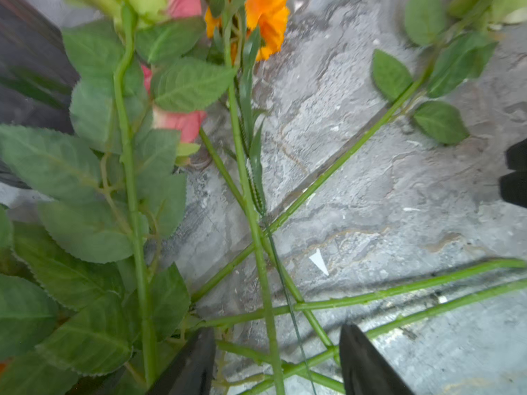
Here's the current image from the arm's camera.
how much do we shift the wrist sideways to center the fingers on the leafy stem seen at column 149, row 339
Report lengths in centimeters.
6.9 cm left.

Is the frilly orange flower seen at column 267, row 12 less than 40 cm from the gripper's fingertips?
Yep.

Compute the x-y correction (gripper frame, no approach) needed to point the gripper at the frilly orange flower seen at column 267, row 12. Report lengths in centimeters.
0.7 cm left; 12.7 cm up.

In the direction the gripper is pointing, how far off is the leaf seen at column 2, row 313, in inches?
Roughly 0.9 in.

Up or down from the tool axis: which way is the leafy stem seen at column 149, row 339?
Down.

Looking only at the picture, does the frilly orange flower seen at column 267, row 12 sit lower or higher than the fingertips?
Higher.

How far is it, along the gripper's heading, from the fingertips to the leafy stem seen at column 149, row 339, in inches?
Roughly 0.7 in.

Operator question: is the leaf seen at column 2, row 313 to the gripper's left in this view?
Yep.

